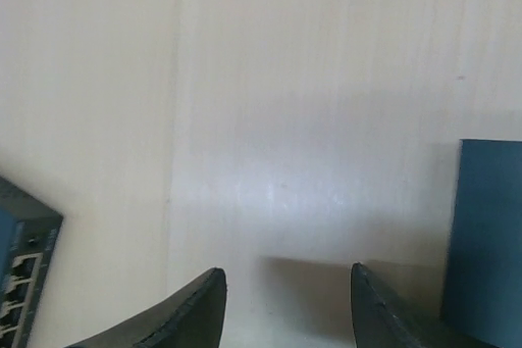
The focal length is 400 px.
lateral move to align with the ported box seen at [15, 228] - Left: 12.6 centimetres.
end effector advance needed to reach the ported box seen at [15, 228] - 3.6 centimetres.
